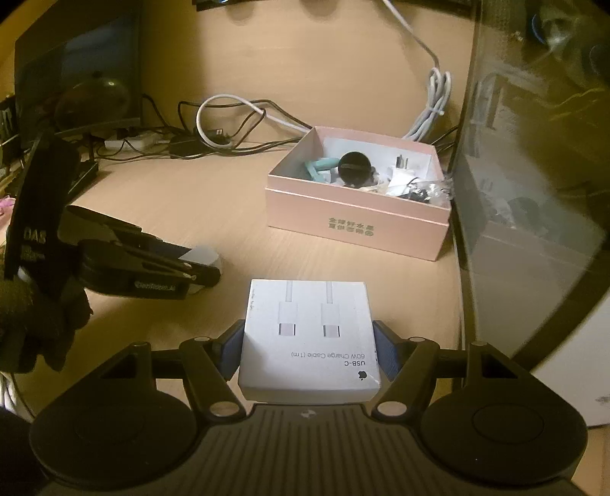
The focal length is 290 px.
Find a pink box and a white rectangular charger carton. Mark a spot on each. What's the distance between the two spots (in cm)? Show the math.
Pink box: pixel (378, 221), depth: about 29.2 cm
White rectangular charger carton: pixel (308, 350), depth: about 11.2 cm
Difference in the image plane: about 10.6 cm
Depth difference = 29.2 - 11.2 = 18.0 cm
Total distance = sqrt(difference in the image plane^2 + depth difference^2) = sqrt(10.6^2 + 18.0^2) = 20.9 cm
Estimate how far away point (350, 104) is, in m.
0.444
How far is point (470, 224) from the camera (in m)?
0.266
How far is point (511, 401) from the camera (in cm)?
4.8
